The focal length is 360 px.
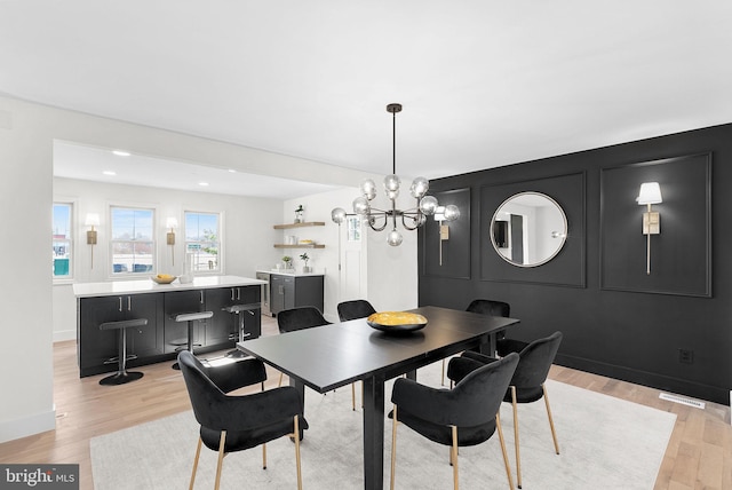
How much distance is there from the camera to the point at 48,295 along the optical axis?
2713 millimetres

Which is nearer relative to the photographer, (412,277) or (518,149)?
(518,149)

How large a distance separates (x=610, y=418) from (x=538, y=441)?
2.68ft

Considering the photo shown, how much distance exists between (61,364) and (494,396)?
16.0 ft

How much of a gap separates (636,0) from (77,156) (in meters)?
5.23

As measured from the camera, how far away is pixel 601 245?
3.78 m

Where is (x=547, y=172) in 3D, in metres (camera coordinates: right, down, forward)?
(2.14, -0.86, 4.22)

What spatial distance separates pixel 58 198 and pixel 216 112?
4.22 meters

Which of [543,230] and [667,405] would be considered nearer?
[667,405]

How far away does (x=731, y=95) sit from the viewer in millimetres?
2518

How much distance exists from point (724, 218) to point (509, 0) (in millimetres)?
3010

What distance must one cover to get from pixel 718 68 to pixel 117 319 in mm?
5471

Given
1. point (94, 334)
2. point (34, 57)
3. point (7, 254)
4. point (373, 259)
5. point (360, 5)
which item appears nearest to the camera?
point (360, 5)

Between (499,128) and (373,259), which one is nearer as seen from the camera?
(499,128)

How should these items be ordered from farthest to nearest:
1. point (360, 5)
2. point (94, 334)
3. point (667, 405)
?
1. point (94, 334)
2. point (667, 405)
3. point (360, 5)

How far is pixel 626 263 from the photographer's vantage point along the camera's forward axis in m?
3.62

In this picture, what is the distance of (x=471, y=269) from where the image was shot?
499 centimetres

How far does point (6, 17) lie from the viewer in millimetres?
1692

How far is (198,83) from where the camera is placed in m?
2.36

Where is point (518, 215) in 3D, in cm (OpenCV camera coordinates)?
(192, -37, 451)

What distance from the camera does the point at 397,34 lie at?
1.81 m

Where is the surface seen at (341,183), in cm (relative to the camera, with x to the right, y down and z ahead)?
(-33, -81, 476)

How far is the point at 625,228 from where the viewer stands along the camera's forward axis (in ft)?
11.9
